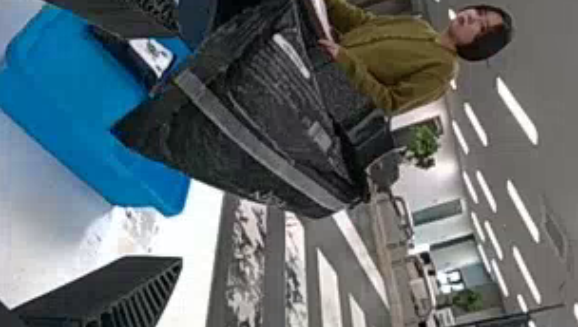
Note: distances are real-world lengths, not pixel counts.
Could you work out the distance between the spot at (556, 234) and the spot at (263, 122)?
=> 6.38 meters
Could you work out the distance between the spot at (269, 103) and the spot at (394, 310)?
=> 7.03 meters
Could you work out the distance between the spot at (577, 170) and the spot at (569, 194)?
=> 0.53 meters
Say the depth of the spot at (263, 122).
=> 0.23 meters
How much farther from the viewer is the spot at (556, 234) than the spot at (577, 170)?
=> 1.14 meters
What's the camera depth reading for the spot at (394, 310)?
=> 6.61 meters
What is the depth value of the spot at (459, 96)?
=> 7.98 meters
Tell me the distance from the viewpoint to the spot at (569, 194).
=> 4.61 meters
